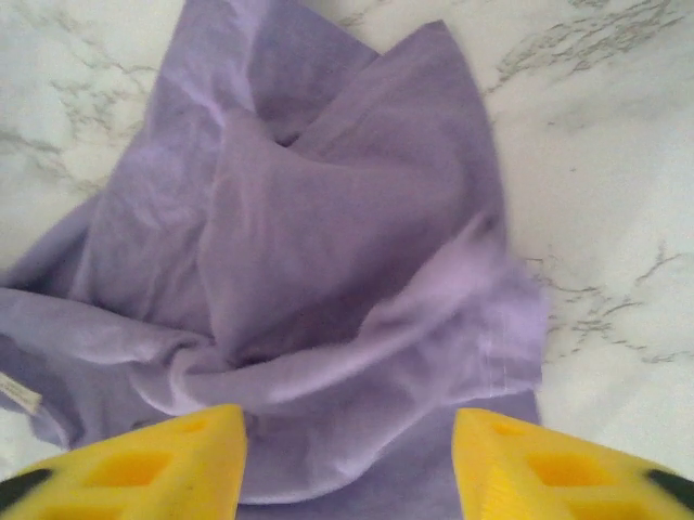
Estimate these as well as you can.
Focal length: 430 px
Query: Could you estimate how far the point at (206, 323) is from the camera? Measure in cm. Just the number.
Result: 26.6
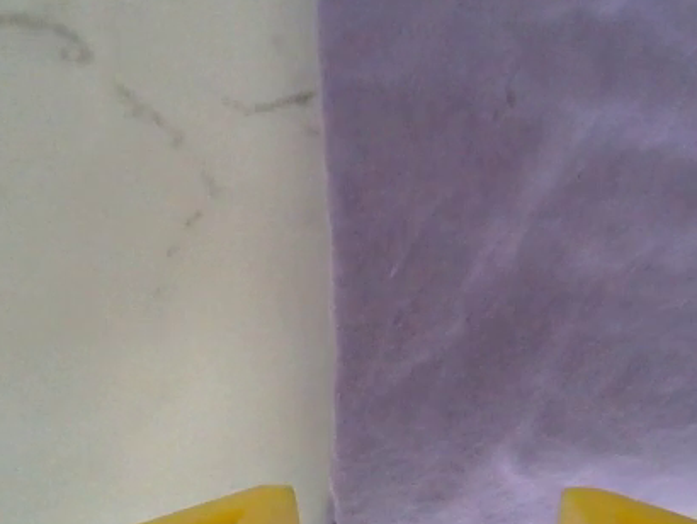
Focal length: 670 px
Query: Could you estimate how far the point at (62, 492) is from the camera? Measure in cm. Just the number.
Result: 12.3
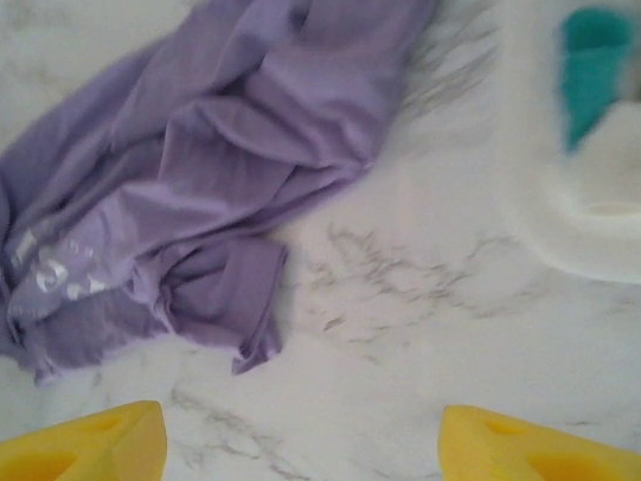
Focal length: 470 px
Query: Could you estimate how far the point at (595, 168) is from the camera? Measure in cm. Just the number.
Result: 19.8
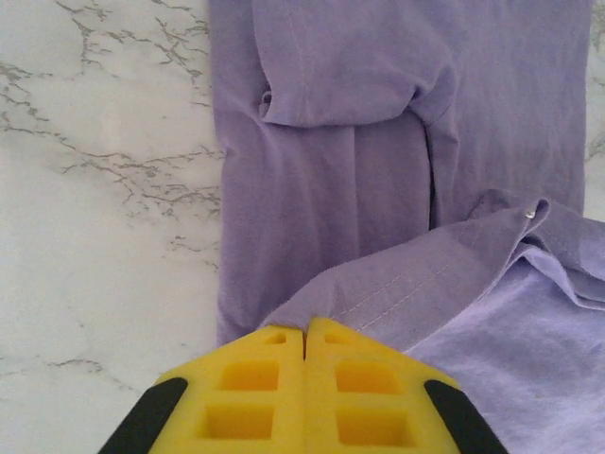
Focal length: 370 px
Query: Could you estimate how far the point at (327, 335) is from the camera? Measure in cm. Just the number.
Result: 8.3
